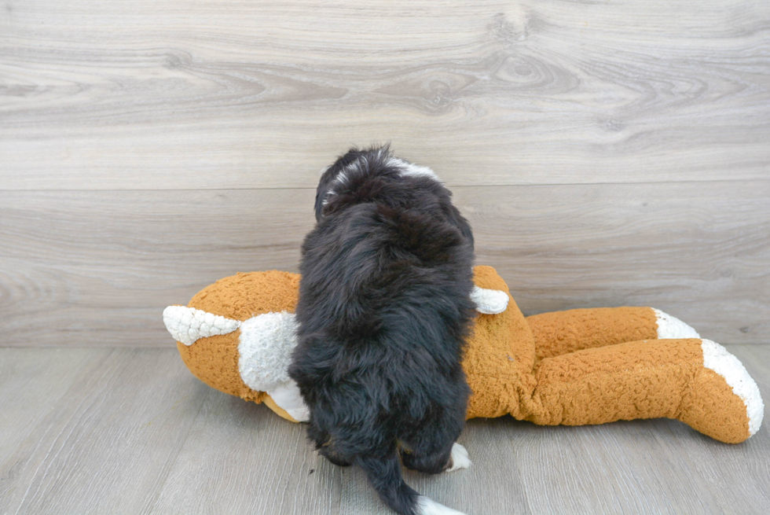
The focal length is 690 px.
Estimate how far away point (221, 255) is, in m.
1.04
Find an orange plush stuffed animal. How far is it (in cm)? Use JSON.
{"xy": [493, 361], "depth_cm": 83.9}
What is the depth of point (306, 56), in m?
0.96
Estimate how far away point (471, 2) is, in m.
0.94
